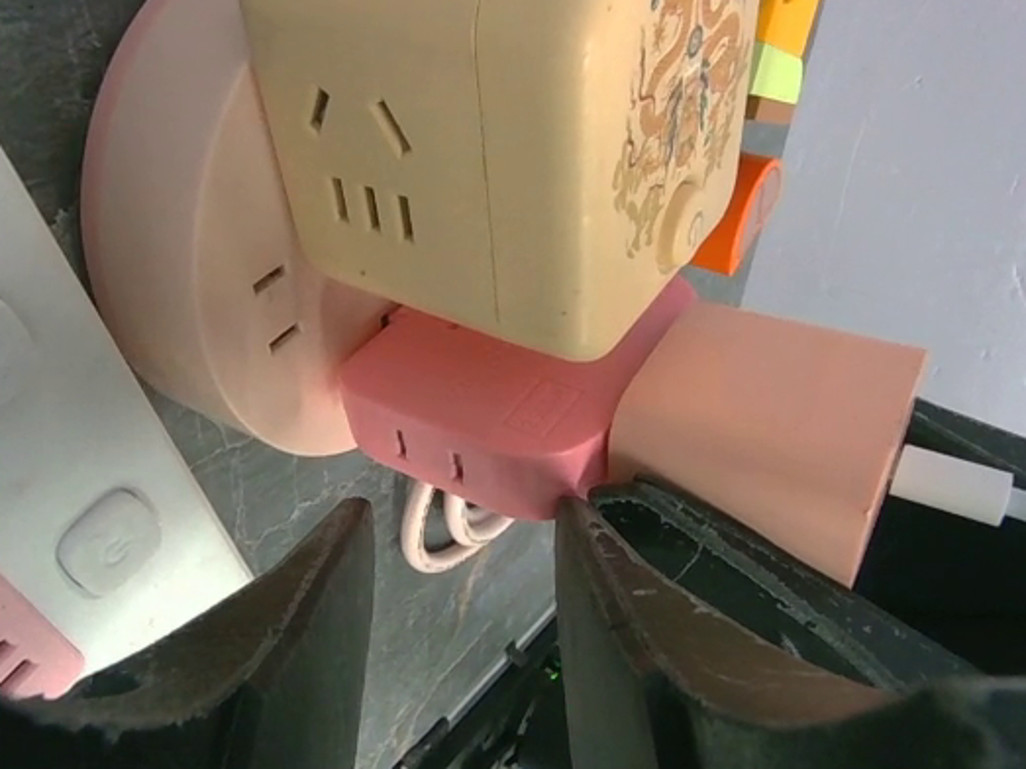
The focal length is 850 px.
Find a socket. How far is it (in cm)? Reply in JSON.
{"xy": [240, 328], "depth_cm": 13.7}
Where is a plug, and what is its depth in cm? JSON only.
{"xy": [477, 414], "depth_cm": 14.8}
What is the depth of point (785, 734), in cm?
4.3
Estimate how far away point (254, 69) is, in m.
0.122
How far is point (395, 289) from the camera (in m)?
0.135
